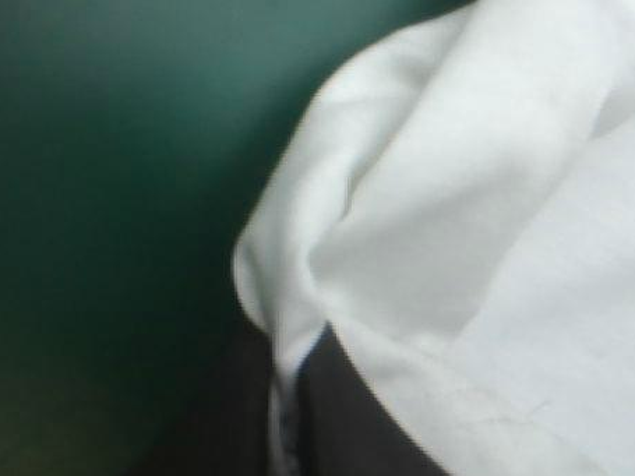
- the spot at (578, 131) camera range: 14.7 centimeters
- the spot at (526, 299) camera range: 16.4 centimeters
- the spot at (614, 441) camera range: 17.8 centimeters
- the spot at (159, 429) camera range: 16.0 centimeters
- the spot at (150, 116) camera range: 14.8 centimeters
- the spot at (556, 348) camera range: 17.0 centimeters
